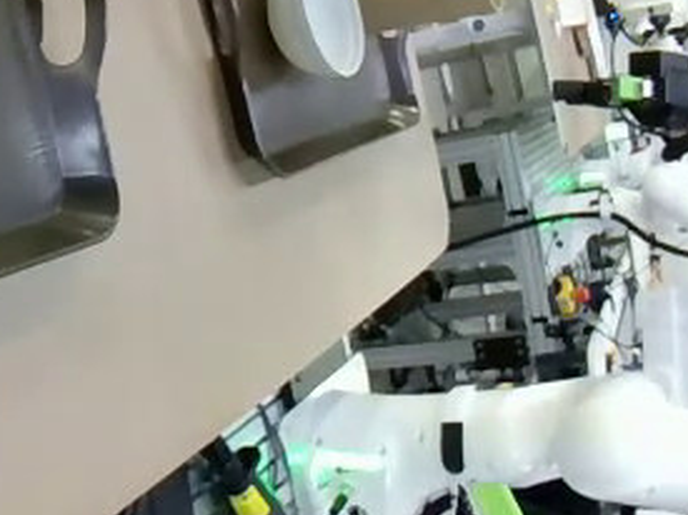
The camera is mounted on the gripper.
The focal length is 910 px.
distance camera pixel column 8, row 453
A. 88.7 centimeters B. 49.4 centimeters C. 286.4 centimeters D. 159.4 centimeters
B. 49.4 centimeters
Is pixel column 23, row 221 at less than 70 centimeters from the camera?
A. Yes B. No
A. Yes
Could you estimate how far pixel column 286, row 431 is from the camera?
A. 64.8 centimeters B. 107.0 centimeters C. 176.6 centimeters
B. 107.0 centimeters
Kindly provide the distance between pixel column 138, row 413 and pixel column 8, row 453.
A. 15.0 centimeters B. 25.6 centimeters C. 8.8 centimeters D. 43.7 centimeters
A. 15.0 centimeters
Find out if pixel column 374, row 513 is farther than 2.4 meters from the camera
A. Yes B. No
B. No
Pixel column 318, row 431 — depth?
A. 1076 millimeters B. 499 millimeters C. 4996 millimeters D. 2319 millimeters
A. 1076 millimeters
